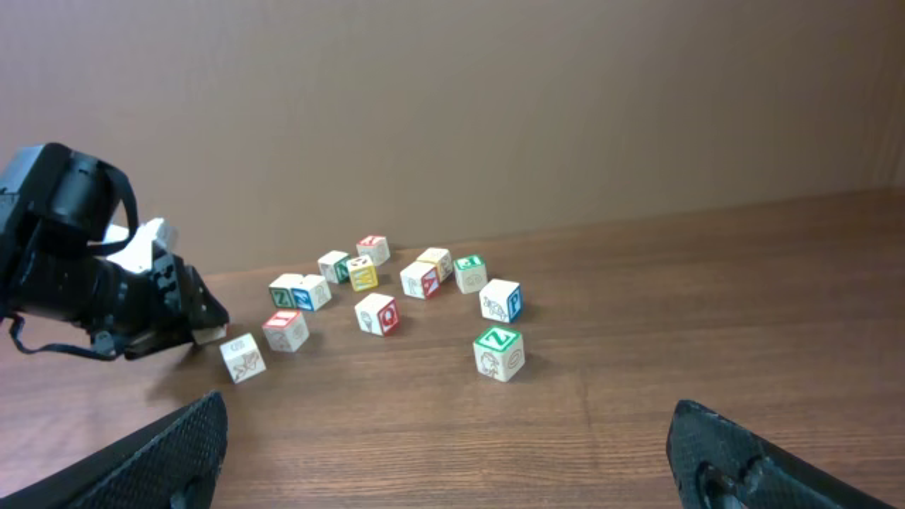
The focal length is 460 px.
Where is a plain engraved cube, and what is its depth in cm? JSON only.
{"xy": [498, 344], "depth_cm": 37.2}
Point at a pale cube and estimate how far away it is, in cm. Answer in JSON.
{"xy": [375, 310], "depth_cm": 45.6}
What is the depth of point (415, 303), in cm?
51.1
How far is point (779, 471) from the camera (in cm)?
6.5
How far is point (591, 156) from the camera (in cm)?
58.2
